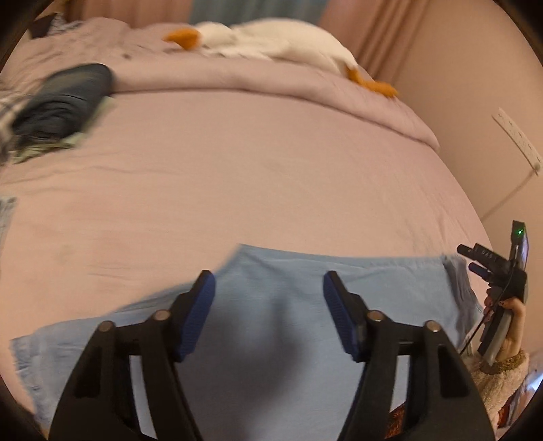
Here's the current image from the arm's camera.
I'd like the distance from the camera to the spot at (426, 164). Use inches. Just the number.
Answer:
21.6
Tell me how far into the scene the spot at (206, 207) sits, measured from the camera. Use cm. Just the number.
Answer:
24.2
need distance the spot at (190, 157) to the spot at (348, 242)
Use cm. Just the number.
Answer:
25.6
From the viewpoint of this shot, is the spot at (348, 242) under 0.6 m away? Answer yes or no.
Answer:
Yes
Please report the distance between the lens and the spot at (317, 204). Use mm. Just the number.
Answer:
295
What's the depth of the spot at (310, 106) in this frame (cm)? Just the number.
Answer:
50.4
